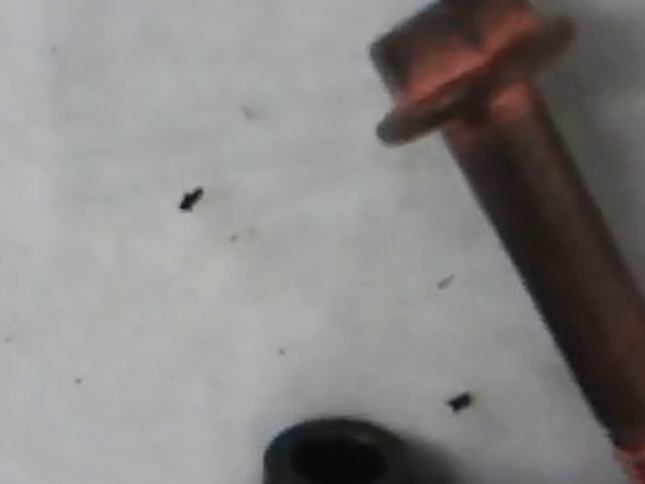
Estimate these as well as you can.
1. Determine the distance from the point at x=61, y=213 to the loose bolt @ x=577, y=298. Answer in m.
roughly 0.060 m
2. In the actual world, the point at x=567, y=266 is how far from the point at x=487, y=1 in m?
roughly 0.024 m
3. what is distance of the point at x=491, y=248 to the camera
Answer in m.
roughly 0.102 m
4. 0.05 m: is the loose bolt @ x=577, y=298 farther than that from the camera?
yes
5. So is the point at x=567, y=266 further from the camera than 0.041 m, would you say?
yes
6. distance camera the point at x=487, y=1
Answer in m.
roughly 0.083 m
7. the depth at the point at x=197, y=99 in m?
roughly 0.106 m
